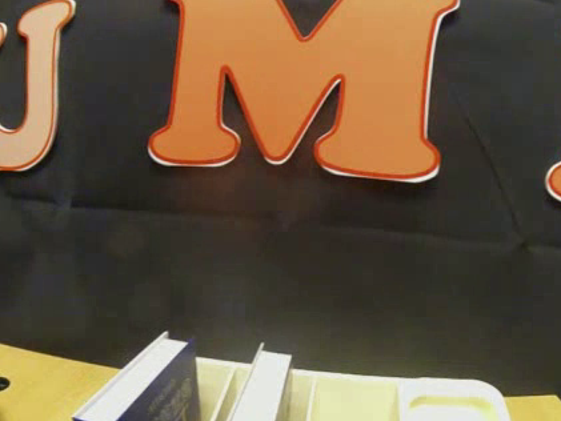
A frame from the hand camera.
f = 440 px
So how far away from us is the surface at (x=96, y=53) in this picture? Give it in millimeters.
512mm.
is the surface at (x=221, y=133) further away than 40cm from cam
Yes.
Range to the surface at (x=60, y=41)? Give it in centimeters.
51.4cm.
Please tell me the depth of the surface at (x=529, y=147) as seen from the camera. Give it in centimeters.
45.4cm.
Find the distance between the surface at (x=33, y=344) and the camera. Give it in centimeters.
65.5cm.
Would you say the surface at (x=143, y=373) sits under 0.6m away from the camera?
Yes.
